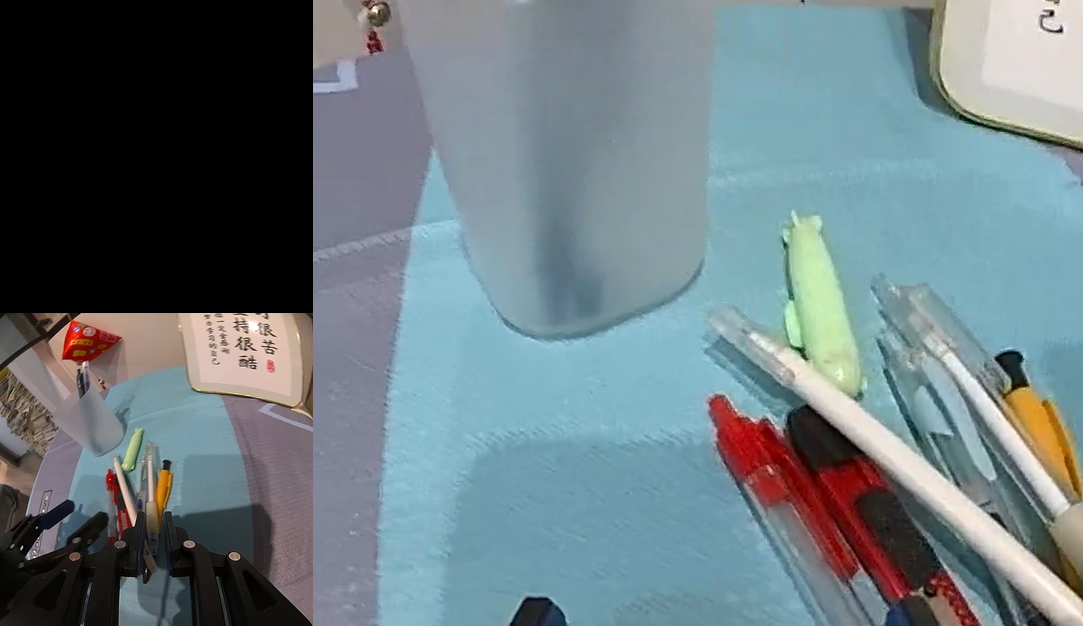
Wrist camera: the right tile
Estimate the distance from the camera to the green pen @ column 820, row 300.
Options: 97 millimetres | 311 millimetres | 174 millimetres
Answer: 174 millimetres
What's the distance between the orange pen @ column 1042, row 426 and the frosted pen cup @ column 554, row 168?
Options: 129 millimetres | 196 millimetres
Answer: 129 millimetres
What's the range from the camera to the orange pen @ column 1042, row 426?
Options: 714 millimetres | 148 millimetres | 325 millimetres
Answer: 148 millimetres
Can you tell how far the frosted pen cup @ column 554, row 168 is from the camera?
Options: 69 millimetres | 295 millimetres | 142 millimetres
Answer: 142 millimetres
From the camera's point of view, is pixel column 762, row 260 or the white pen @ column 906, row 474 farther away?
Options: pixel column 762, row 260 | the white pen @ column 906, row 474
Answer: pixel column 762, row 260
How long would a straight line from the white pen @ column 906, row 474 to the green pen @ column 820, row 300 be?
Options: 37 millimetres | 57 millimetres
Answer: 57 millimetres
